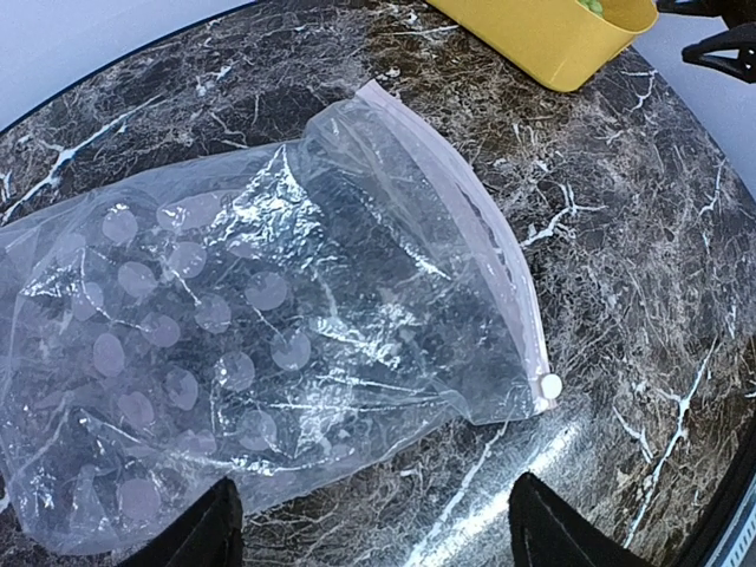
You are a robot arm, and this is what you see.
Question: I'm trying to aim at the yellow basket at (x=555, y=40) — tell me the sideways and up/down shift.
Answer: 17.6 centimetres right, 17.5 centimetres up

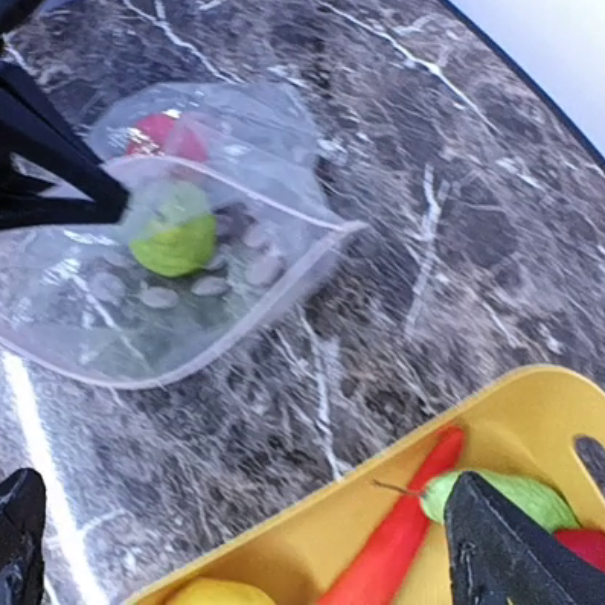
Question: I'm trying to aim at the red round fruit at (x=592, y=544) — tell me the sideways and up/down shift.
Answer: 21.8 centimetres right, 18.9 centimetres down

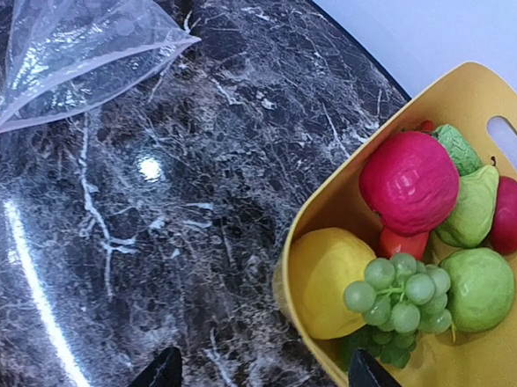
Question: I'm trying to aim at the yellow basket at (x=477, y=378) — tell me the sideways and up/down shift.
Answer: 18.5 centimetres right, 12.6 centimetres down

